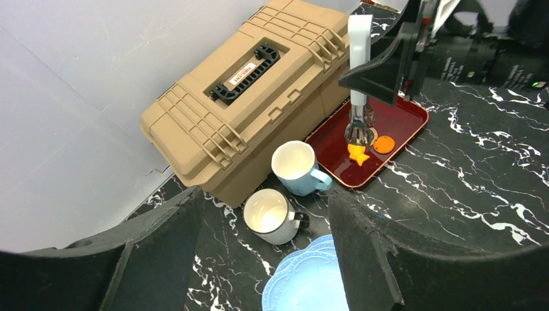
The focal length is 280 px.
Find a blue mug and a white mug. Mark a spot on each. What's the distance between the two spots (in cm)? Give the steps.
Blue mug: at (294, 163), depth ≈ 52.4 cm
White mug: at (273, 220), depth ≈ 50.0 cm
Gap in the image plane ≈ 10.8 cm
Depth gap = 52.4 - 50.0 = 2.4 cm
Straight-line distance = sqrt(gap in the image plane^2 + depth gap^2) = sqrt(10.8^2 + 2.4^2) = 11.1 cm
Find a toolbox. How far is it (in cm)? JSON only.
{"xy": [248, 103], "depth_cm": 47.9}
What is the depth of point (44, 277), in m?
0.048
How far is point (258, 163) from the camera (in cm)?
57.9
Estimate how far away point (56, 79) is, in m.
0.505
